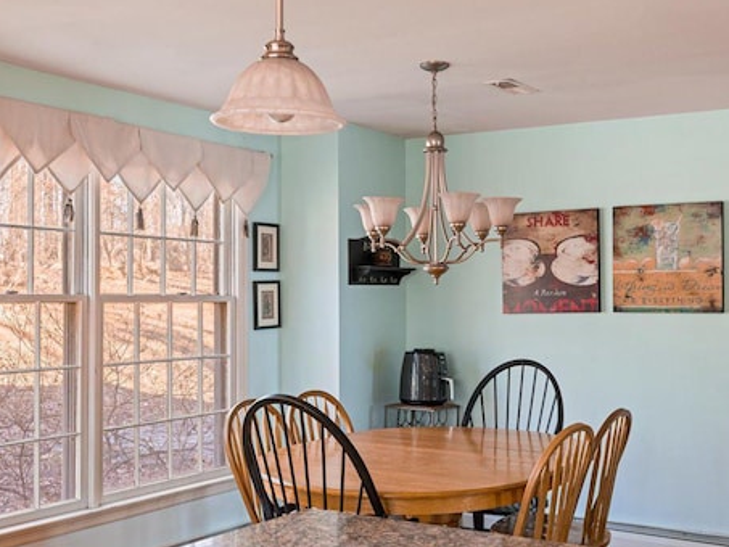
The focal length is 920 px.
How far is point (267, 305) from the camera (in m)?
4.95
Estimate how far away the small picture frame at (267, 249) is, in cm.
494.1
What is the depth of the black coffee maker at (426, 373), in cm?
507.4
